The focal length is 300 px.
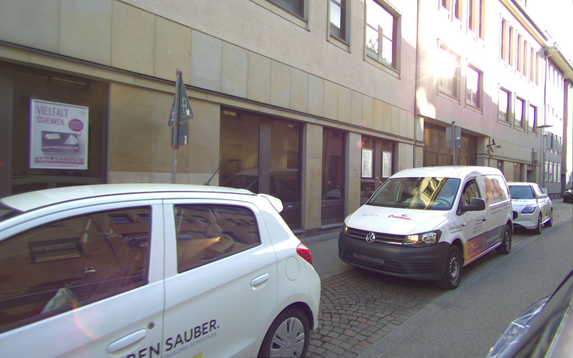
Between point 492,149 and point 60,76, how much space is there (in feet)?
64.7

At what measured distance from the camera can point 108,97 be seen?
14.5ft

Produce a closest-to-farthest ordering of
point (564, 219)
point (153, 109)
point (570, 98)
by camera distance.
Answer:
1. point (153, 109)
2. point (564, 219)
3. point (570, 98)

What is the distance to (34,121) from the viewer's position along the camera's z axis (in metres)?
3.88

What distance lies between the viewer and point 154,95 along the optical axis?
4.76 m

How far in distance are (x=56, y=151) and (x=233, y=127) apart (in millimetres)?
2885

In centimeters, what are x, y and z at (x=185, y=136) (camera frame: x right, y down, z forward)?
(-168, -65, 512)

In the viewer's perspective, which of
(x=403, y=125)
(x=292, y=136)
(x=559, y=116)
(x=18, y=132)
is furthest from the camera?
(x=559, y=116)

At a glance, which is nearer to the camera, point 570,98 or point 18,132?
point 18,132

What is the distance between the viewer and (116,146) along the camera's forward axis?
14.5 ft

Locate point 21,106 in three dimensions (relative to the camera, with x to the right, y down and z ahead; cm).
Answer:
(-332, -85, 377)

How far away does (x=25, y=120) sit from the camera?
378cm

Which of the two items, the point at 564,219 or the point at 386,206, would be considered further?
the point at 564,219

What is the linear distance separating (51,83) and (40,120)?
1.66 ft

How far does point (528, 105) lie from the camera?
20783mm

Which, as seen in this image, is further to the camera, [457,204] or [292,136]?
[292,136]

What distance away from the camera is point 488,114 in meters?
16.1

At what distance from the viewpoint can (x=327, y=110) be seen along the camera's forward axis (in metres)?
7.70

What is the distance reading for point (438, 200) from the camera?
5.46 m

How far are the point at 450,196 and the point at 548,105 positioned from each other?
26.3 metres

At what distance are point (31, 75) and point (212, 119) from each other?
2569mm

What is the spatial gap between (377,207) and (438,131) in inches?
414

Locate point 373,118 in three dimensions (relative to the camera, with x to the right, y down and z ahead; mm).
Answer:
(2852, -1706, 9270)
